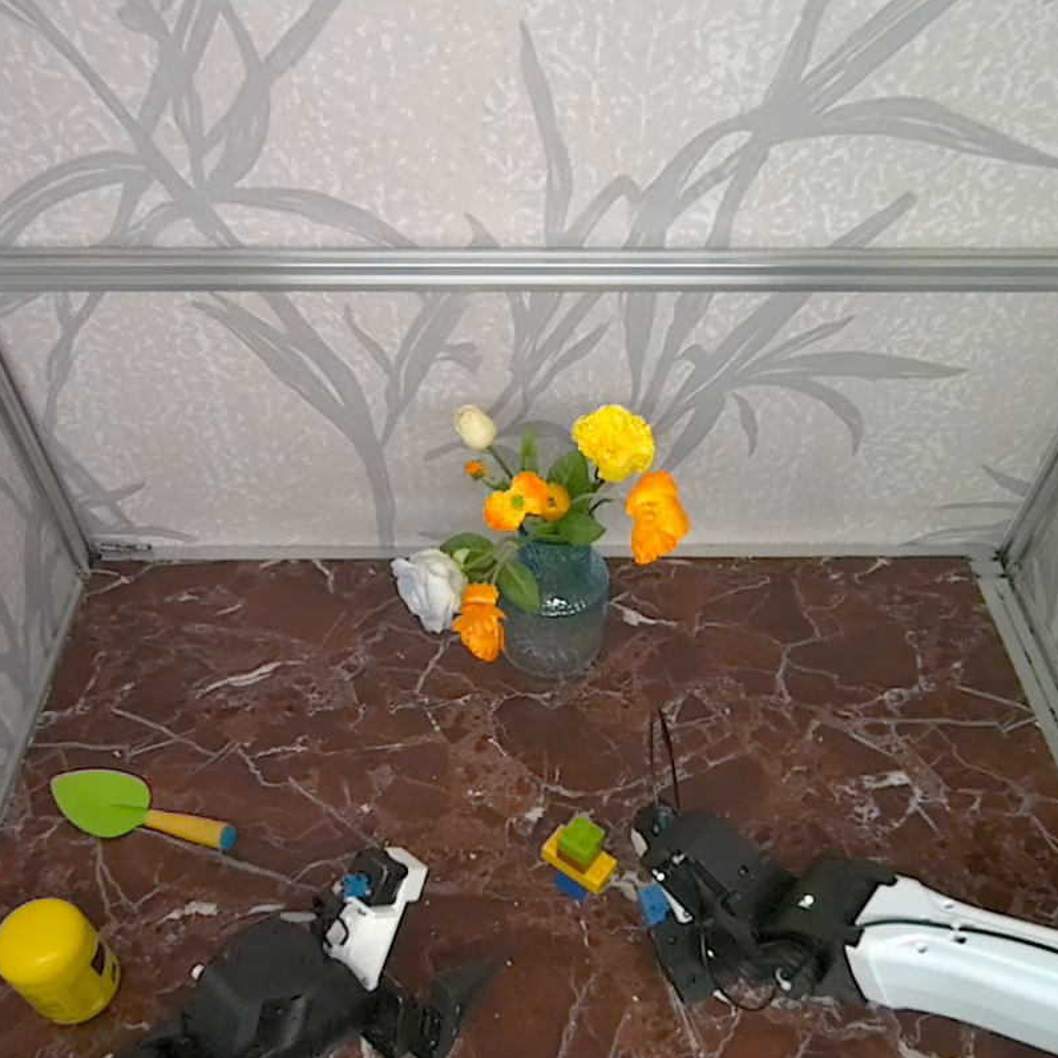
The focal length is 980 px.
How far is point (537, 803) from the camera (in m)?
1.01
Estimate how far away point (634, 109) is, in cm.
87.2
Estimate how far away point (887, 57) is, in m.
0.84
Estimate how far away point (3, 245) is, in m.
0.95
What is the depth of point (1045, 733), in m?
1.07
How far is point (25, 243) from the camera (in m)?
0.95
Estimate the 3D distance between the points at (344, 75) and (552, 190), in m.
0.21
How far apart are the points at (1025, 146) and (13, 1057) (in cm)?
121.4
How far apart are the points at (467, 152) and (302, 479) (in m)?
0.44
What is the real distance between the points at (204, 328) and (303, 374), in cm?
11.2
